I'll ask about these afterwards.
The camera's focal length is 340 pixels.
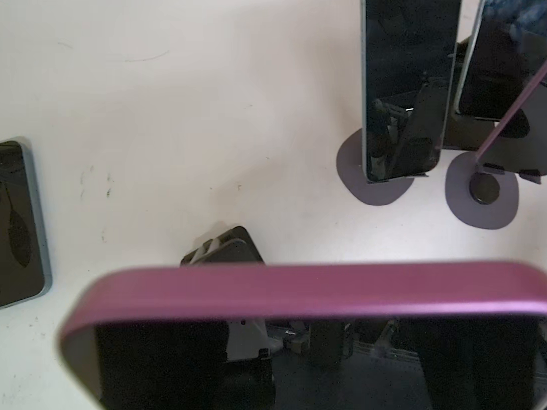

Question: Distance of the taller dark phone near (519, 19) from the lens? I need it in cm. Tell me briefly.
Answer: 25.4 centimeters.

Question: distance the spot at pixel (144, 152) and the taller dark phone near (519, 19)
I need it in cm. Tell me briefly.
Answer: About 36.6 centimeters apart.

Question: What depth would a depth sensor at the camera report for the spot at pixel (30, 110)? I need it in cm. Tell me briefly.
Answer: 39.7 centimeters, roughly.

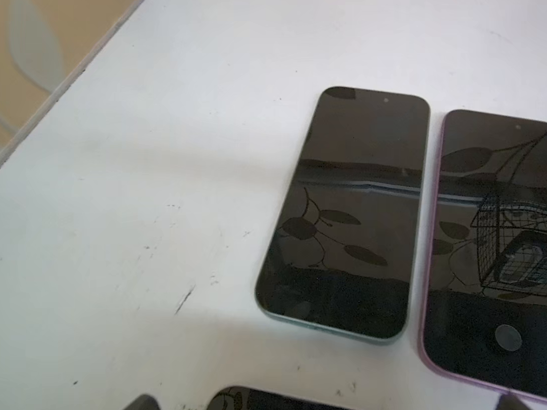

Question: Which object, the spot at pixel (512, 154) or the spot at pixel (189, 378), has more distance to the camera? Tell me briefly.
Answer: The spot at pixel (512, 154), I'd say.

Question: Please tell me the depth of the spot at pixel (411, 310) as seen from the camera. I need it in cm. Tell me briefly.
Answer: It's 14.3 centimeters away.

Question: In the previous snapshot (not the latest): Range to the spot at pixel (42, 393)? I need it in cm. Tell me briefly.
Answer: Roughly 32.3 centimeters.

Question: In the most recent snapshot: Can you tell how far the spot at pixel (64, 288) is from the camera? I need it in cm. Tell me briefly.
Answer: I'd estimate 18.2 centimeters.

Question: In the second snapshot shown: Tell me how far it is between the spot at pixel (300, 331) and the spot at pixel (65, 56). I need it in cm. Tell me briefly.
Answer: Straight line: 34.2 centimeters.

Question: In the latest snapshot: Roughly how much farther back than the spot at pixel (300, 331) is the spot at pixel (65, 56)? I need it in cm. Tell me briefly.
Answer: My estimate is 20.8 centimeters.

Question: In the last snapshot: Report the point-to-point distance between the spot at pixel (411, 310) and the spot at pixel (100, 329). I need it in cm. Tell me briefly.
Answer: About 14.3 centimeters.

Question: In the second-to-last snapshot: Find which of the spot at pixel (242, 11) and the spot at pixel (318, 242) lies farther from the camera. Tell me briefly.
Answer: That would be the spot at pixel (242, 11).

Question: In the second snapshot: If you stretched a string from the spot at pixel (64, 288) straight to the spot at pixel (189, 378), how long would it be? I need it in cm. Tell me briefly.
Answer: I'd say 8.0 centimeters.

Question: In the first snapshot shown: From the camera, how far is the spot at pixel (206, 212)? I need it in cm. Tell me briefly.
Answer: 35.3 centimeters, roughly.

